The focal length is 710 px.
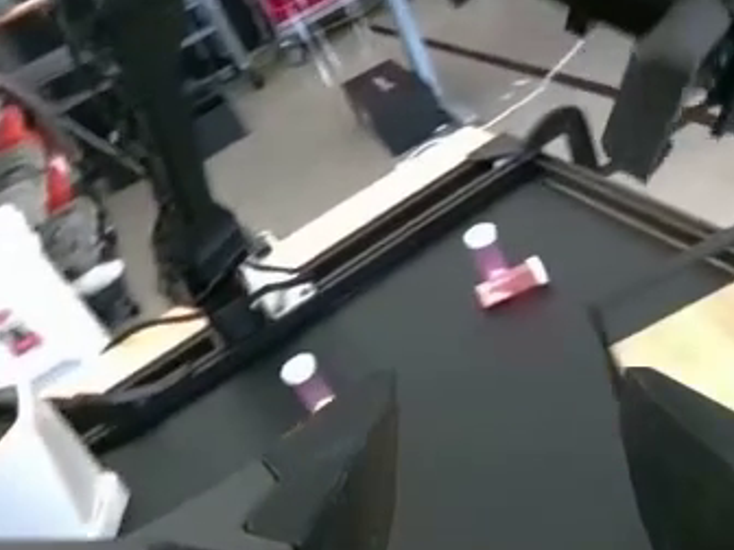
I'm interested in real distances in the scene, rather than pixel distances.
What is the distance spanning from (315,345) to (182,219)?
0.587 feet

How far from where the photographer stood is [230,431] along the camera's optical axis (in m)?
0.666

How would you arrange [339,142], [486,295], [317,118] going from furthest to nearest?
[317,118]
[339,142]
[486,295]

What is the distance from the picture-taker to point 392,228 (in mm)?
797

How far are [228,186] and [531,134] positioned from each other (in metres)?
2.776

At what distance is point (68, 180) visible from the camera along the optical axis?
129.49 inches

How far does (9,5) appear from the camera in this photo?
3.778 metres

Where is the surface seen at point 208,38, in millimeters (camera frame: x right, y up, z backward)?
(-930, 1412, -4320)

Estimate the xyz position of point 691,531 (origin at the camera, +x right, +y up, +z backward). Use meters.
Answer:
(0.038, -0.030, -0.079)

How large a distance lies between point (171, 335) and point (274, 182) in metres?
2.449

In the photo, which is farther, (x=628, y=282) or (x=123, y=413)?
(x=123, y=413)

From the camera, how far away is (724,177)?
1952 millimetres

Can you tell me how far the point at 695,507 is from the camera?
78mm

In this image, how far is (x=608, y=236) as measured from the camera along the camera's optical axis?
65.1 centimetres

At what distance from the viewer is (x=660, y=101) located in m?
0.218

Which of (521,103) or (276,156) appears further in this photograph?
(276,156)

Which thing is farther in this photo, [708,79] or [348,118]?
[348,118]

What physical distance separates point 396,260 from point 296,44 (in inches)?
160.74

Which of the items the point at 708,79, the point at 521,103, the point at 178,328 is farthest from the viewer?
the point at 521,103

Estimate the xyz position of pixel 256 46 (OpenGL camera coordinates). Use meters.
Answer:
(-0.668, 1.410, -4.452)

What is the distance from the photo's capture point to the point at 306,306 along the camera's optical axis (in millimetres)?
745

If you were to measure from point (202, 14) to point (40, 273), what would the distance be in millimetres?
2459

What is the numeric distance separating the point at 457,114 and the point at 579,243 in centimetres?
245.4
